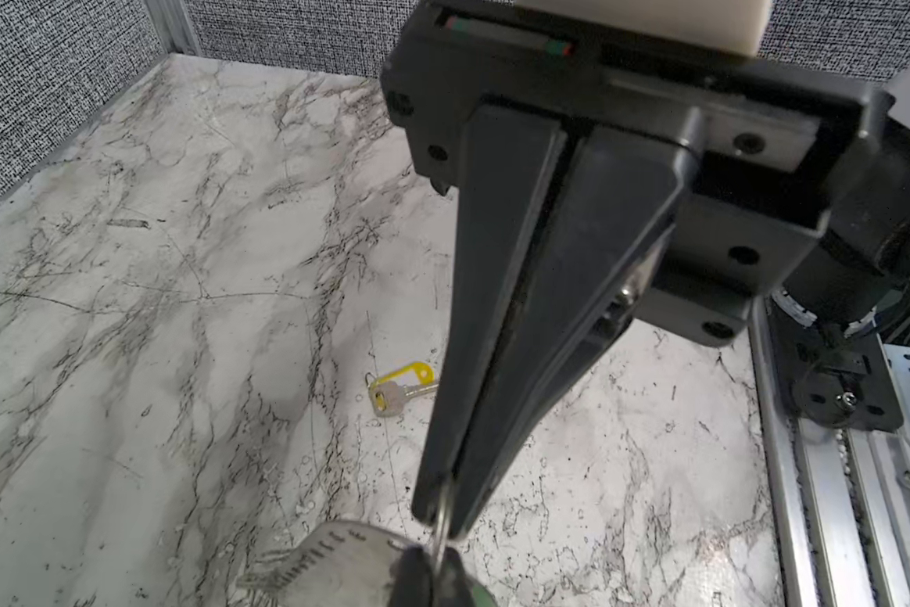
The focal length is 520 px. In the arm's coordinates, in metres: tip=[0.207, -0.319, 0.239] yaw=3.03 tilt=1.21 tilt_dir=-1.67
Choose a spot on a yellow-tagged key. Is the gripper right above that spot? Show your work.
Yellow-tagged key: at (401, 384)
Going straight down, the gripper lands at: (422, 582)
Offset right in the picture ≈ -0.021 m
Offset up in the picture ≈ 0.180 m
Picture right, in the arm's axes = (cos(yaw), sin(yaw)) = (cos(3.03), sin(3.03)) = (-0.994, 0.111)
Picture up, in the arm's axes = (-sin(yaw), cos(yaw)) = (-0.111, -0.994)
Move = offset right * picture right + offset up * picture up = -0.021 * (-0.994, 0.111) + 0.180 * (-0.111, -0.994) = (0.001, -0.181) m
New position = tip + move = (0.207, -0.319) + (0.001, -0.181) = (0.208, -0.500) m
Distance to move = sqrt(0.001^2 + (-0.181)^2) = 0.181 m
Lined up (within 0.02 m)? 0.181 >= 0.02, so no
